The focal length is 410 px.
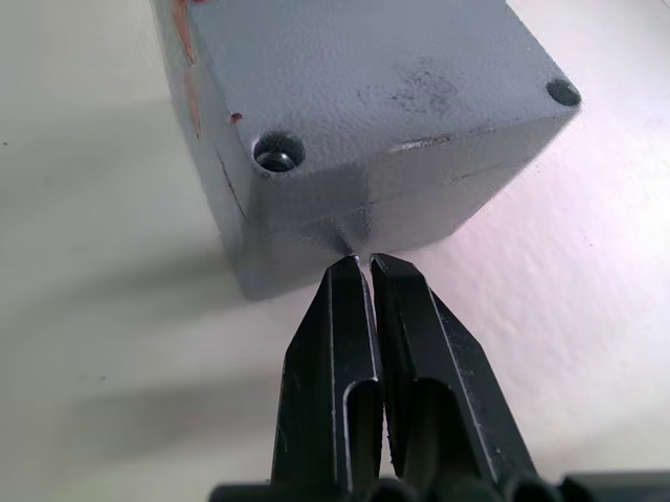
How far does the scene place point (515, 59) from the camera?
0.269 feet

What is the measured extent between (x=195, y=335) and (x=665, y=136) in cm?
19.6

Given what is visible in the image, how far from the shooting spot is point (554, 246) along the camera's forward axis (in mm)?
134

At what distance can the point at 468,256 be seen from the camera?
12.6cm

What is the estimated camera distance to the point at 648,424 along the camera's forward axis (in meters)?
0.112

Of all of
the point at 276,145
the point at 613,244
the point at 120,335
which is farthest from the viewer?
the point at 613,244

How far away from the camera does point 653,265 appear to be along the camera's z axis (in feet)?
0.448

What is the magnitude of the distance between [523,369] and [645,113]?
13.4cm

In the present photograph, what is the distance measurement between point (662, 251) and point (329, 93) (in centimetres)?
13.8

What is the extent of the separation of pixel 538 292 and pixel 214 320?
0.096 meters

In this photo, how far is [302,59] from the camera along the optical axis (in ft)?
0.225

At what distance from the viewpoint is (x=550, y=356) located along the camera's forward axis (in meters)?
0.117

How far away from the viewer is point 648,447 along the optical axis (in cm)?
10.9

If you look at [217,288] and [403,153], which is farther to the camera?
[217,288]

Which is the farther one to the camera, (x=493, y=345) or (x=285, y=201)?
(x=493, y=345)

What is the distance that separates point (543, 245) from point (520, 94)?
0.233 feet

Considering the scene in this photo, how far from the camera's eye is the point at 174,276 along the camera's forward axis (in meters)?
0.104

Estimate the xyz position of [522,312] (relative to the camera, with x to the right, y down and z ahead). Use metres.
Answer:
(0.056, 0.020, 0.121)

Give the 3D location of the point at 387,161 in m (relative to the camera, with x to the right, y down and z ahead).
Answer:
(0.009, -0.014, 0.067)

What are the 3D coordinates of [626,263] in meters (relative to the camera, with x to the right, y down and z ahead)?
(0.099, 0.005, 0.136)

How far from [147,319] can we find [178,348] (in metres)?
0.011

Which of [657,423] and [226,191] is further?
[657,423]

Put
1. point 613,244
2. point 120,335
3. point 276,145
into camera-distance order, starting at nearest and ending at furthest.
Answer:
1. point 276,145
2. point 120,335
3. point 613,244
